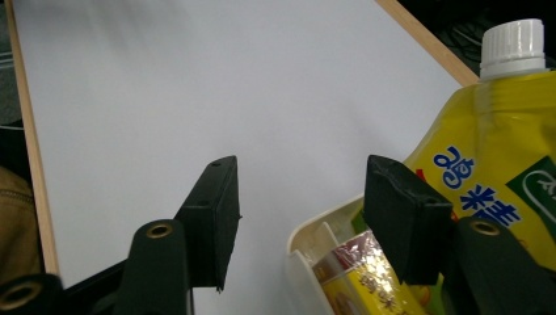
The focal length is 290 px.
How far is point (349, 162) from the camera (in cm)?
31.1
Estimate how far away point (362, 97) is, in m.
0.363
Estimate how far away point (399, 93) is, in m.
0.377
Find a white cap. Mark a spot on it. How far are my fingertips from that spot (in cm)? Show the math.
Where the fingertips would meet: at (300, 174), depth ≈ 11.2 cm
White cap: at (512, 43), depth ≈ 11.2 cm
Forward = object depth − fingertip depth = 11.2 − 11.2 = 0.0 cm
Right of the fingertips ≈ 8.4 cm
Down from the fingertips ≈ -5.1 cm
Distance = √(forward² + right² + down²) = √(0.0² + 8.4² + (-5.1)²) = 9.8 cm
